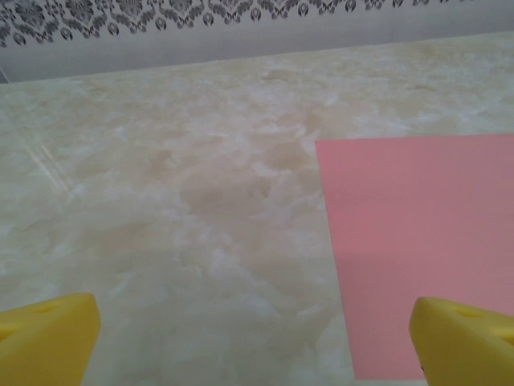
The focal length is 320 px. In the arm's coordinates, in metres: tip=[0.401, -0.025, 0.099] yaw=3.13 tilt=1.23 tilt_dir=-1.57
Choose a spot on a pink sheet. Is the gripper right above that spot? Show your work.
Pink sheet: at (418, 241)
Going straight down, the gripper lands: below the image
Offset right in the image ≈ 0.106 m
Offset up in the image ≈ 0.083 m
Image right, in the arm's axes = (cos(yaw), sin(yaw)) = (cos(3.13), sin(3.13)) = (-1.000, 0.012)
Image up, in the arm's axes = (-sin(yaw), cos(yaw)) = (-0.012, -1.000)
Move = offset right × image right + offset up × image up = 0.106 × (-1.000, 0.012) + 0.083 × (-0.012, -1.000) = (-0.107, -0.082) m
New position = tip + move = (0.401, -0.025) + (-0.107, -0.082) = (0.294, -0.107) m
Distance to move = √((-0.107)² + (-0.082)²) = 0.135 m
Lined up (within 0.02 m)? 0.135 ≥ 0.02, so no
